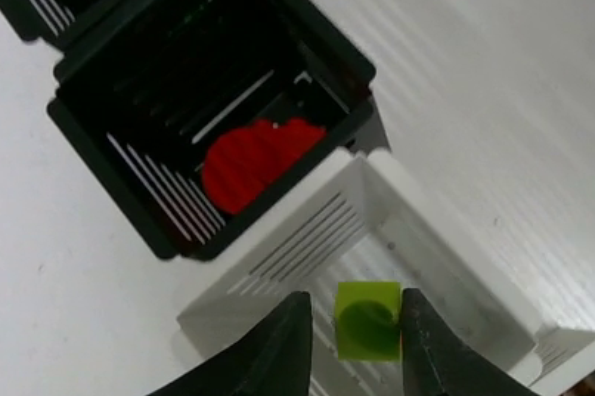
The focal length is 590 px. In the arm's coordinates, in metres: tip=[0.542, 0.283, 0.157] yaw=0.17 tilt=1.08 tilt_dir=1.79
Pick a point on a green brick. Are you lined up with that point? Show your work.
Green brick: at (365, 305)
Spot straight below the gripper: (356, 302)
Gap right in the image ≈ 0.003 m
Gap up in the image ≈ -0.001 m
Image right, in the arm's axes = (cos(yaw), sin(yaw)) = (cos(0.17), sin(0.17)) = (0.986, 0.169)
Image up, in the arm's axes = (-sin(yaw), cos(yaw)) = (-0.169, 0.986)
Move = gap right * image right + gap up * image up = 0.003 * (0.986, 0.169) + (-0.001) * (-0.169, 0.986) = (0.003, 0.000) m
New position = tip + move = (0.542, 0.283) + (0.003, 0.000) = (0.545, 0.283) m
Length of the move = sqrt(0.003^2 + 0.000^2) = 0.003 m
Lined up (within 0.02 m)? 0.003 < 0.02, so yes
